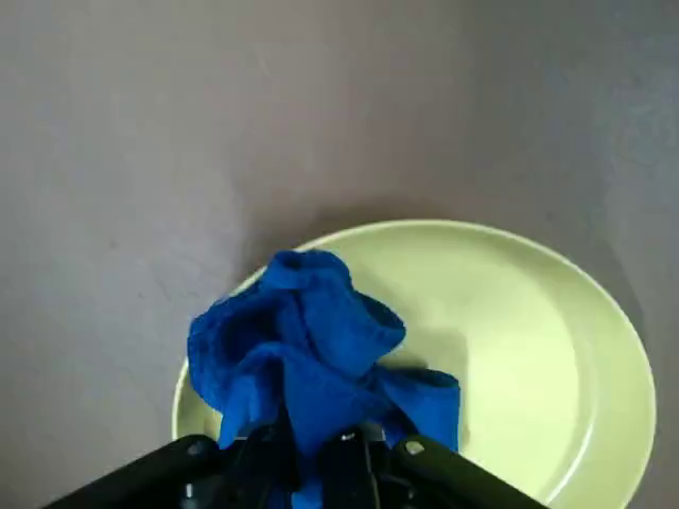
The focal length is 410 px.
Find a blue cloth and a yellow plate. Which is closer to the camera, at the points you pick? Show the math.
Blue cloth: pixel (295, 341), depth ≈ 12.1 cm
Yellow plate: pixel (545, 355), depth ≈ 16.5 cm
Depths: 12.1 < 16.5
Closer: blue cloth
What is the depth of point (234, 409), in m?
0.126
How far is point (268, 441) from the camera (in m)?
0.105
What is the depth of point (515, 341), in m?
0.163
